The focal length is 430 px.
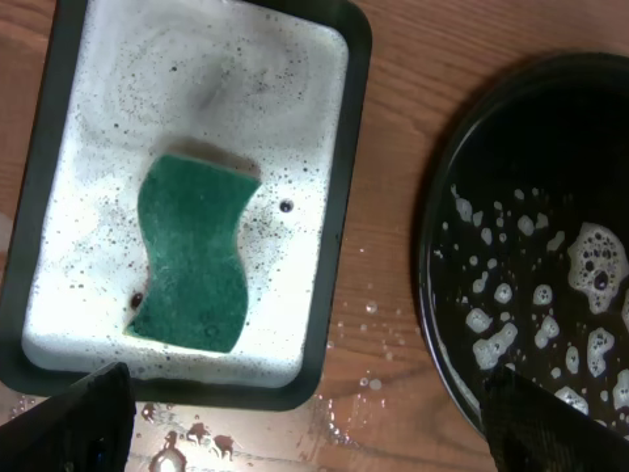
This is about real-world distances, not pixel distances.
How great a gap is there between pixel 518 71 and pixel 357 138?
0.524 feet

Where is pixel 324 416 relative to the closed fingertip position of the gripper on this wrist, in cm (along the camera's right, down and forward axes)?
(1.0, 9.9, 21.7)

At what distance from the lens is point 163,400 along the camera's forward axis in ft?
0.842

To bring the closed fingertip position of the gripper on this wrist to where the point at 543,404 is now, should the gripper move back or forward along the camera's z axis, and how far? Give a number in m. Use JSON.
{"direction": "back", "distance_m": 0.021}

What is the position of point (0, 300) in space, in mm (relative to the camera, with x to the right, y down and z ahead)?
(-176, 36, 233)

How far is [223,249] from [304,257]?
0.203 feet

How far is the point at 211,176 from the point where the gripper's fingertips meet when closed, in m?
0.189

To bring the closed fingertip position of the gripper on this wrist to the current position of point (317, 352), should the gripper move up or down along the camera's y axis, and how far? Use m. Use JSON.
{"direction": "down", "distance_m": 0.044}

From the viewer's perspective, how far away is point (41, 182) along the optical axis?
0.247 m

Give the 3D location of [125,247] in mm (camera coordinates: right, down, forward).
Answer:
(-119, 7, 265)

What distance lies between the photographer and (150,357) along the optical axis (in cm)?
26.6

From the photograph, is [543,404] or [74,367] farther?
[74,367]

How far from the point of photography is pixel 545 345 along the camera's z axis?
1.180 ft

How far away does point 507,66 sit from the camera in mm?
360

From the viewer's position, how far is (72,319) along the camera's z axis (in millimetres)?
254

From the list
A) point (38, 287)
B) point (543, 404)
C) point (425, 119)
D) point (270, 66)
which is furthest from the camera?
point (425, 119)

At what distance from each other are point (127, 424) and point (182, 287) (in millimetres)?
165

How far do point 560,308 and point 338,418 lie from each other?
21.1 centimetres

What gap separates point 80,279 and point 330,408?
19.3cm

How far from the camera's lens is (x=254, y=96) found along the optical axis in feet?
0.955

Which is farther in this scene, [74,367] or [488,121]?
[488,121]

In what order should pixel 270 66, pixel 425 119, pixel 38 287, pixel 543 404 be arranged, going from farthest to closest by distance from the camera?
pixel 425 119, pixel 270 66, pixel 38 287, pixel 543 404

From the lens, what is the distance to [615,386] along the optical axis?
14.91 inches

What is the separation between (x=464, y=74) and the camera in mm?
348

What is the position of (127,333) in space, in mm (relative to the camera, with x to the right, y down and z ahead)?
(-116, 61, 263)

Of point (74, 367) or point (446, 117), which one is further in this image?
point (446, 117)

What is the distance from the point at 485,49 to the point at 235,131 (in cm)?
22.3
